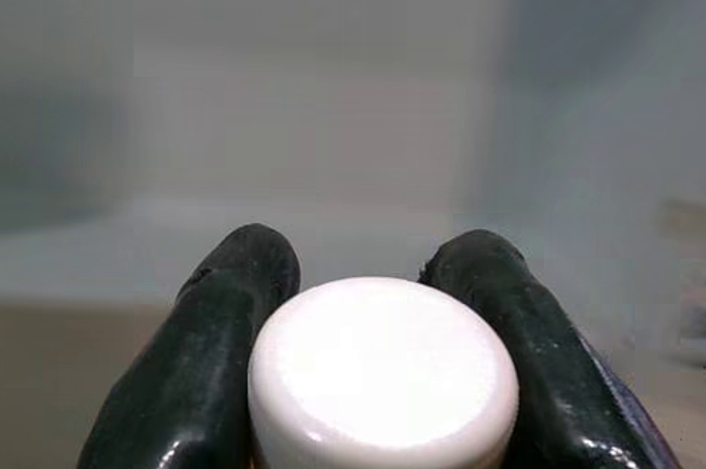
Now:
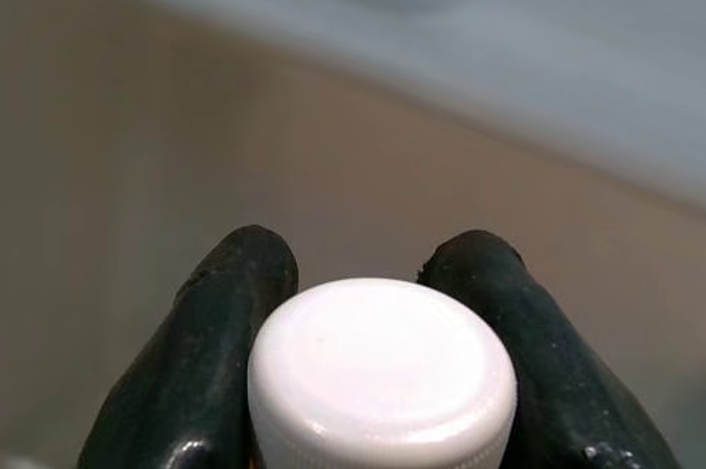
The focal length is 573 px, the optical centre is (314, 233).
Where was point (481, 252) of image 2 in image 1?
on the gripper
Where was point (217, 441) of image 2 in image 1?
on the gripper
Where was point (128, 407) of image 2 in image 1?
on the gripper
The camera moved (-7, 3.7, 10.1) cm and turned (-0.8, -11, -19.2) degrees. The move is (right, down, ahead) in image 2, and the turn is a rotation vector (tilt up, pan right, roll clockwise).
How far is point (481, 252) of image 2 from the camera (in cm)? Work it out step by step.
In image 1: it moves with the camera, so can't triangulate
Depth by eye ≈ 8.3 cm
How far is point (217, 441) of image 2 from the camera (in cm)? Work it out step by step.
In image 1: it moves with the camera, so can't triangulate
Depth by eye ≈ 5.7 cm
